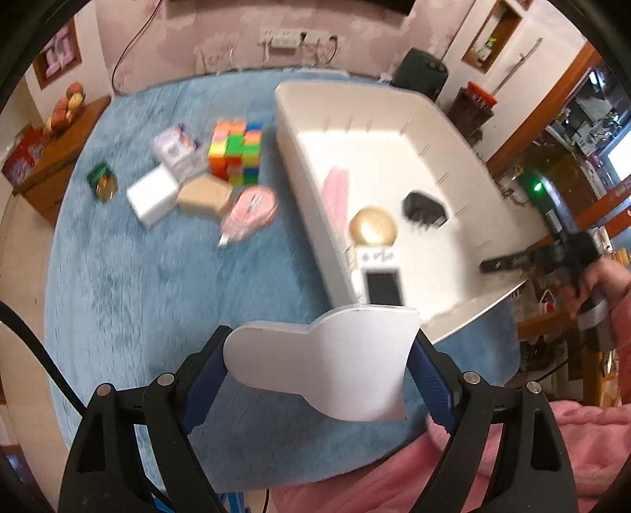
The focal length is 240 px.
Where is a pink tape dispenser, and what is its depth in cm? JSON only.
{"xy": [252, 210], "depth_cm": 25.7}
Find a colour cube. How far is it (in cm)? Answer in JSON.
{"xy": [236, 152], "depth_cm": 23.7}
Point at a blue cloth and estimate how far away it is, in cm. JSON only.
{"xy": [138, 296], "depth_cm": 21.1}
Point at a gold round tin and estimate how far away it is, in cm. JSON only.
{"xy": [373, 231], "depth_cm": 27.4}
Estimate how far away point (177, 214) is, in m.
0.253
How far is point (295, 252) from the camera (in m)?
0.264
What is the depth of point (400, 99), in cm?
29.8
